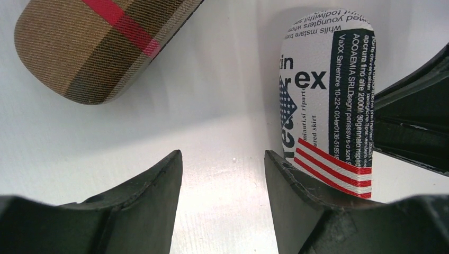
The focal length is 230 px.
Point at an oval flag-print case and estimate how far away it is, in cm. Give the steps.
Position in the image: (328, 57)
Opposite edges: (280, 101), (373, 104)
Size in pixels = √((373 - 280)² + (104 - 101)²) = 93 px
True size ≈ 5.2 cm
Depth = focal length × true size / size in pixels = 230 × 5.2 / 93 = 12.9 cm
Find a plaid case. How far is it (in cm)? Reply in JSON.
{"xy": [89, 42], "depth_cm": 11.5}
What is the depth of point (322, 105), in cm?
12.7
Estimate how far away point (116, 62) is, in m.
0.121
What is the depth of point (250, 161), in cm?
19.7
